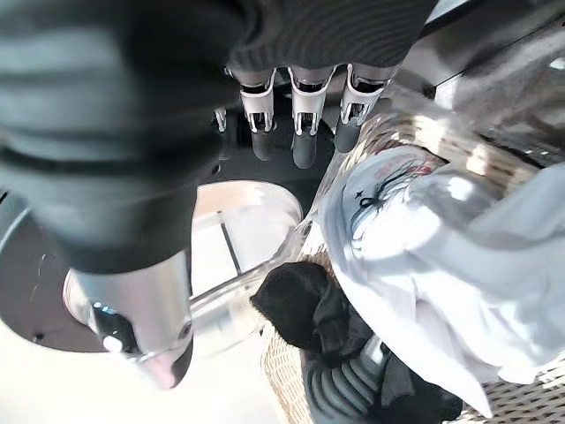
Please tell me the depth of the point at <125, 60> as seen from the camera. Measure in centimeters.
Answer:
4.1 centimeters
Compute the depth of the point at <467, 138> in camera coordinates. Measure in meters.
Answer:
0.151 meters
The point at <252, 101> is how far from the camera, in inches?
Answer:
5.5 inches
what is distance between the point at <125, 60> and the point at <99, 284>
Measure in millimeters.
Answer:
51 millimeters
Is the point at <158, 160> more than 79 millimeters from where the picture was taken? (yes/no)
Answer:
No
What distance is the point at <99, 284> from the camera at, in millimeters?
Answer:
68 millimeters
